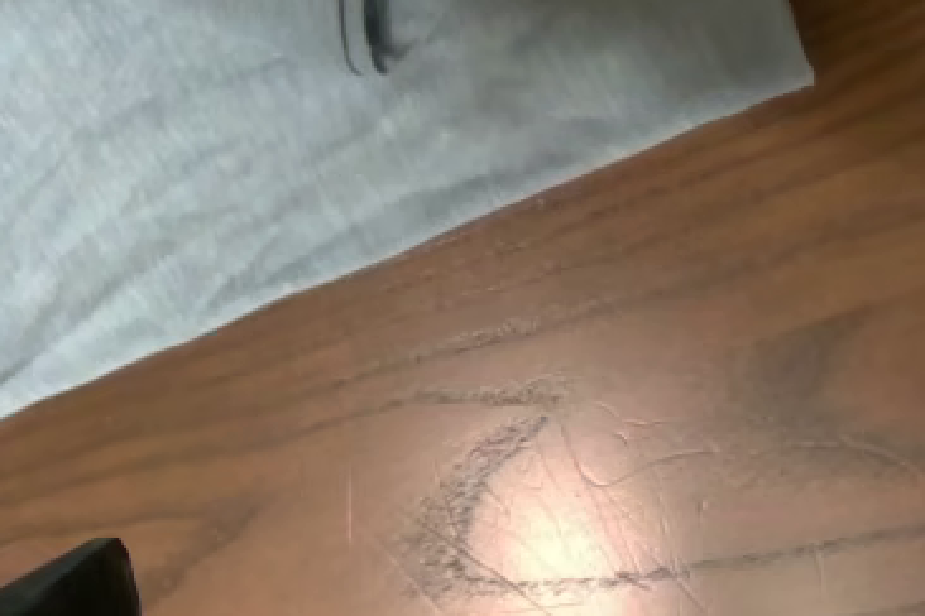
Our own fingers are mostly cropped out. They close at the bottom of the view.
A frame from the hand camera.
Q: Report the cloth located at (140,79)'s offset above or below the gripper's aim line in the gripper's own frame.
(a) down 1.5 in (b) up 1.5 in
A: b
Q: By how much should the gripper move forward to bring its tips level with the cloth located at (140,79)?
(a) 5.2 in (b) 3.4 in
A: a
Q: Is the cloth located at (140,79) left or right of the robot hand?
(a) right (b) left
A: b
